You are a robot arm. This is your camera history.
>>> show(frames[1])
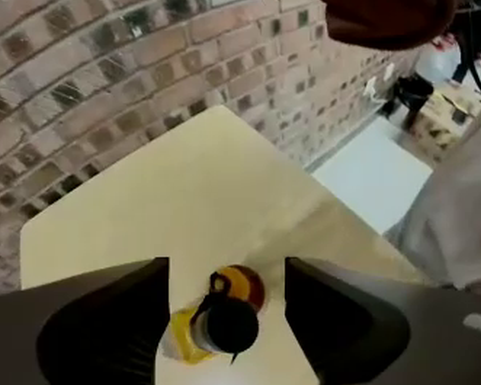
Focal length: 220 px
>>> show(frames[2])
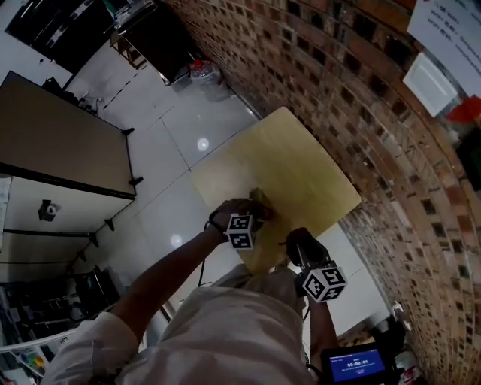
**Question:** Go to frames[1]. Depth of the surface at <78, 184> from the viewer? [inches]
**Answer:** The z-distance from the camera to the surface at <78, 184> is 18 in.

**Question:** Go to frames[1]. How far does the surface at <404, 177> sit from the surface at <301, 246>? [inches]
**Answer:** Straight-line distance, the surface at <301, 246> to the surface at <404, 177>: 49 in.

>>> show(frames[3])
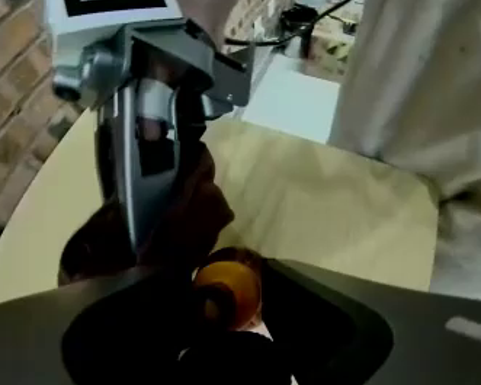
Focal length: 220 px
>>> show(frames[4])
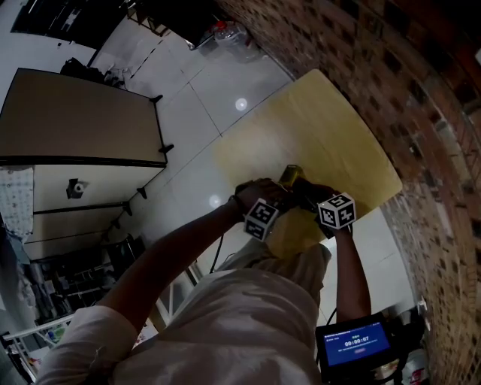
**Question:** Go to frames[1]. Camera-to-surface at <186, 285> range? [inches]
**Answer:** From where the picture was taken, the surface at <186, 285> is about 13 in away.

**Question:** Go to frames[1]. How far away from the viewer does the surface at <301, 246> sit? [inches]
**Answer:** Judging by eye, the surface at <301, 246> is 13 in from the camera.

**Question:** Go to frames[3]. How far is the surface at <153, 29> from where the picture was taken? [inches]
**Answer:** The z-distance from the camera to the surface at <153, 29> is 3 in.

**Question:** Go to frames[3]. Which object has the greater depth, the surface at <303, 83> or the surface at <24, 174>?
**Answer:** Comparing the surface at <24, 174> and the surface at <303, 83>, the more distant object is the surface at <303, 83>.

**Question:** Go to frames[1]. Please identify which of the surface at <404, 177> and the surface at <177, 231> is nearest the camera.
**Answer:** Of the surface at <404, 177> and the surface at <177, 231>, the camera is closer to the surface at <177, 231>.

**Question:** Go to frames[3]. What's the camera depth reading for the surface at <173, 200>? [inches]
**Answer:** In camera coordinates, the surface at <173, 200> has a depth of 5 in.

